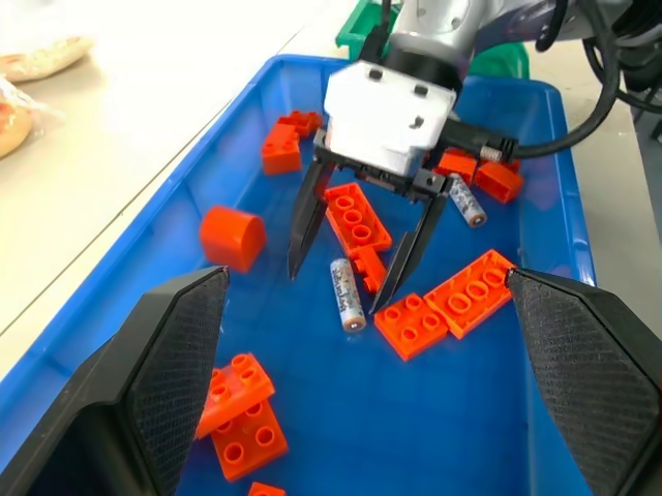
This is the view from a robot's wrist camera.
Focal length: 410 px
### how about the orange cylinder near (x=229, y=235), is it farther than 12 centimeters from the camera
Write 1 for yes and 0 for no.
1

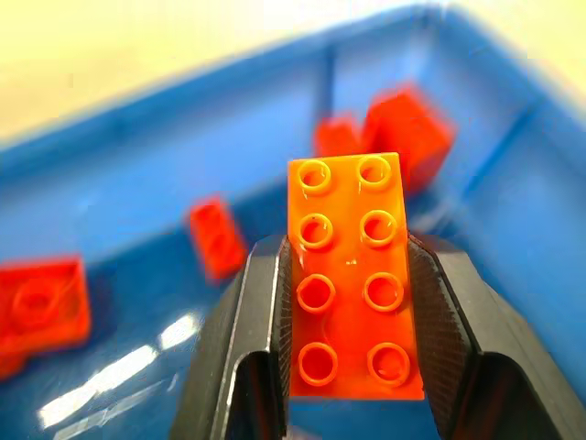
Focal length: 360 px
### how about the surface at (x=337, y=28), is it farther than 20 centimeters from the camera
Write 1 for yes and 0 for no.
0

